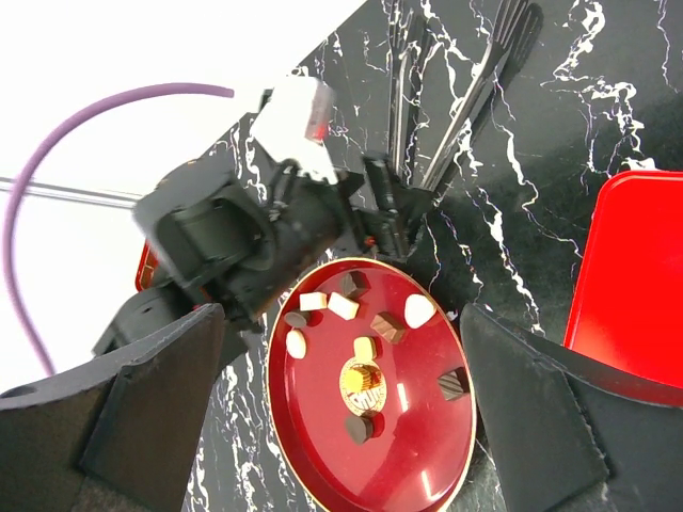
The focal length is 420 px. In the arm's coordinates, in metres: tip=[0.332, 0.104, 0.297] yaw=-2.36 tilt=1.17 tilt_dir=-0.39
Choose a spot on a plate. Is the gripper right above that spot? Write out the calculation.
Plate: at (411, 466)
Where the gripper would land: (568, 317)
Offset right in the picture ~ -0.166 m
Offset up in the picture ~ -0.155 m
Picture right, in the arm's axes = (cos(yaw), sin(yaw)) = (cos(-2.36), sin(-2.36)) = (-0.710, -0.704)
Picture up, in the arm's axes = (-sin(yaw), cos(yaw)) = (0.704, -0.710)
Move = offset right * picture right + offset up * picture up = -0.166 * (-0.710, -0.704) + (-0.155) * (0.704, -0.710) = (0.009, 0.227) m
New position = tip + move = (0.332, 0.104) + (0.009, 0.227) = (0.341, 0.331) m
Distance to move = sqrt(0.009**2 + 0.227**2) = 0.227 m
Lined up (within 0.02 m)? 0.227 >= 0.02, so no
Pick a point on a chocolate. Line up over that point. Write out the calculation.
Chocolate: at (385, 324)
Where the gripper would land: (568, 317)
Offset right in the picture ~ -0.178 m
Offset up in the picture ~ -0.005 m
Picture right, in the arm's axes = (cos(yaw), sin(yaw)) = (cos(-2.36), sin(-2.36)) = (-0.710, -0.704)
Picture up, in the arm's axes = (-sin(yaw), cos(yaw)) = (0.704, -0.710)
Move = offset right * picture right + offset up * picture up = -0.178 * (-0.710, -0.704) + (-0.005) * (0.704, -0.710) = (0.123, 0.129) m
New position = tip + move = (0.332, 0.104) + (0.123, 0.129) = (0.455, 0.233) m
Distance to move = sqrt(0.123**2 + 0.129**2) = 0.178 m
Lined up to begin with (within 0.02 m)? 0.178 >= 0.02, so no
